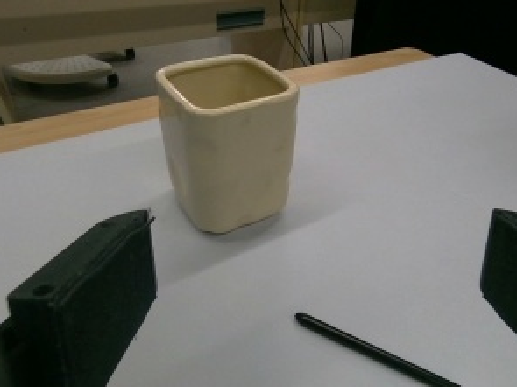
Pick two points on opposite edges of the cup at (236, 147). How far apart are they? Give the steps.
Actual span: about 12.9 cm
Endpoints: (221, 56), (249, 223)
Span in pixels = sqrt((249 - 221)^2 + (223 - 56)^2) = 169 px
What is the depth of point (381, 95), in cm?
50.8
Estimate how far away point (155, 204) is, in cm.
32.0
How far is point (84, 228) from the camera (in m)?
0.29
